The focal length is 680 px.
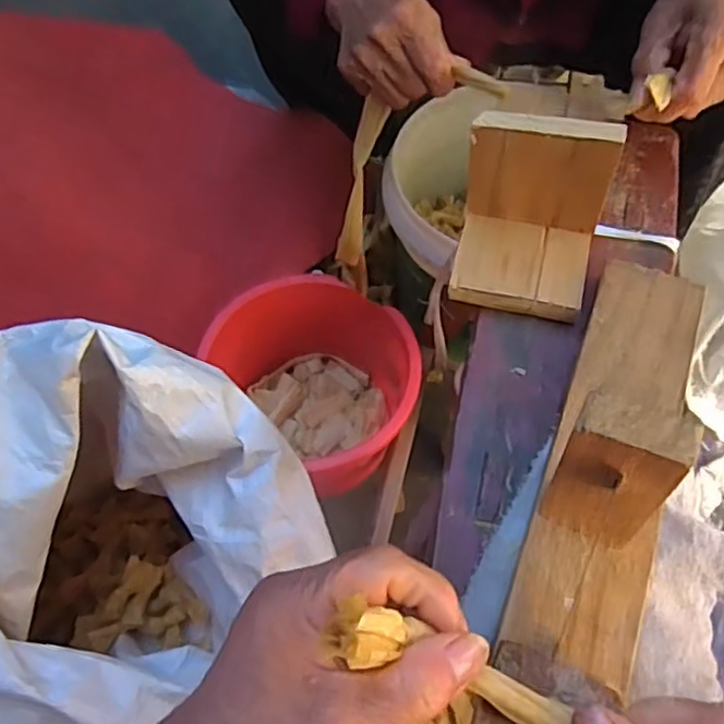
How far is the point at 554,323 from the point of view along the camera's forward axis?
1.368 feet

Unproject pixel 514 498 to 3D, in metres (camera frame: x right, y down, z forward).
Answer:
(0.081, 0.073, 0.359)

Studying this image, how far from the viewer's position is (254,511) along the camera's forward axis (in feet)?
1.567

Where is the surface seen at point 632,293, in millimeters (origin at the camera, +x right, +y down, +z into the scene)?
(160, -40, 398)

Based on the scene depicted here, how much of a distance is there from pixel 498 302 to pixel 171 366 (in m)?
0.219

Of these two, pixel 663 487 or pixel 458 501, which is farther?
pixel 458 501

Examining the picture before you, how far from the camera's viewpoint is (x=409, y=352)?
27.09 inches

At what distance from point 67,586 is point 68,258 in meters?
0.415

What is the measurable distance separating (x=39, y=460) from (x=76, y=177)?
55.5 centimetres

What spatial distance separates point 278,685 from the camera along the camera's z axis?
224mm

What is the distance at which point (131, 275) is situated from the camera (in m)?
0.843

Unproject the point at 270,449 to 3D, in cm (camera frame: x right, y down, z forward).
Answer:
(-6.4, 6.2, 47.8)

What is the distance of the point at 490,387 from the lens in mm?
396

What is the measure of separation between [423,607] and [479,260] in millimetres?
242

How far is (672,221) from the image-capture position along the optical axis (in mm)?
457

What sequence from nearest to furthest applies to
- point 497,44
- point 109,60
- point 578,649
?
point 578,649 < point 497,44 < point 109,60

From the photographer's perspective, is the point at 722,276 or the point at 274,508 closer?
the point at 274,508

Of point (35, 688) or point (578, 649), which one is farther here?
point (35, 688)

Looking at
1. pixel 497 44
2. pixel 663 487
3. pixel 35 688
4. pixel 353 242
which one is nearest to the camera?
pixel 663 487

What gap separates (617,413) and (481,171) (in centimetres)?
21.0

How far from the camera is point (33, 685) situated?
40.0 cm

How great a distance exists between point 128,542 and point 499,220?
468 millimetres

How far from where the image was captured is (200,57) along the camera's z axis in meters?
1.258
